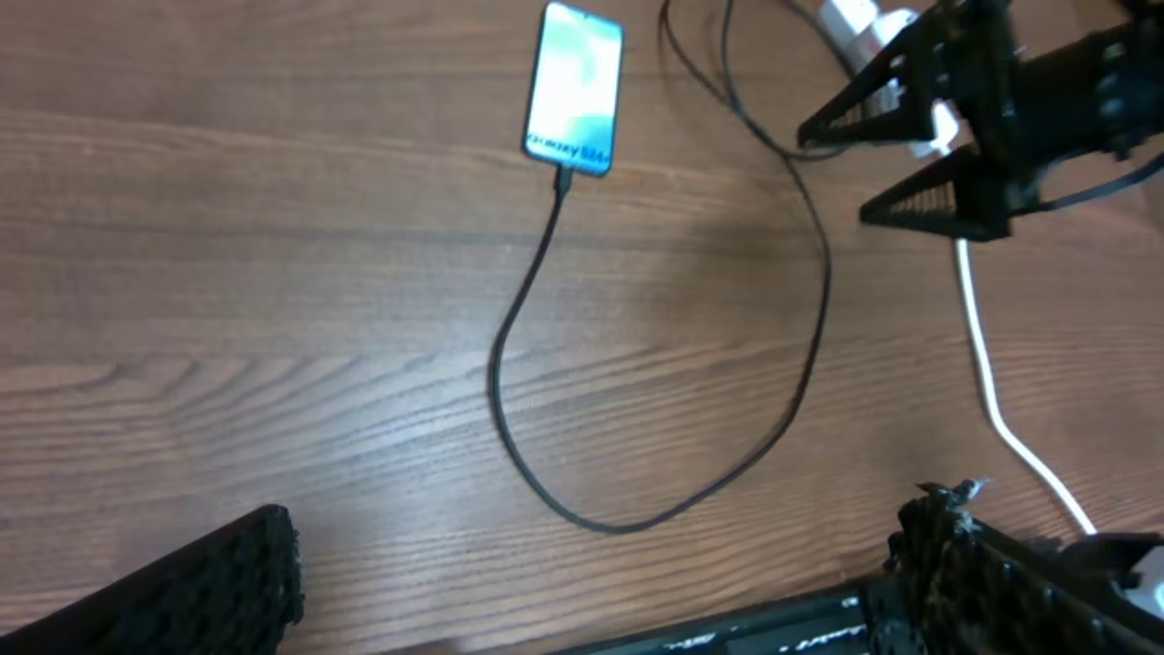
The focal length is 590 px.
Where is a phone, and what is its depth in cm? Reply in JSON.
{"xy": [579, 48], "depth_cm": 51.5}
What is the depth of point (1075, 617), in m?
0.065
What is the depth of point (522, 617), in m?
0.385
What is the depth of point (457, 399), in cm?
40.7
